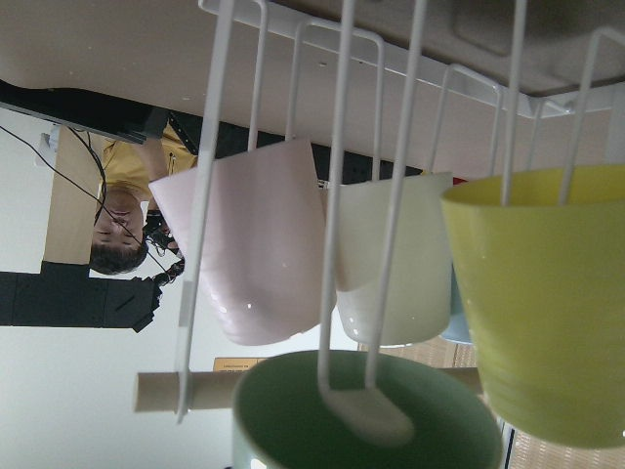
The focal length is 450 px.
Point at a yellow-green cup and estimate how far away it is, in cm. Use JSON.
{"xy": [542, 303], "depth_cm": 13.4}
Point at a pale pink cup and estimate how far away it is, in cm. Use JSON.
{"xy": [250, 254], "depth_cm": 18.3}
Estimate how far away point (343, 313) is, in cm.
23.6
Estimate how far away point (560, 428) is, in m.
0.143
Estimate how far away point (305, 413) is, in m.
0.152
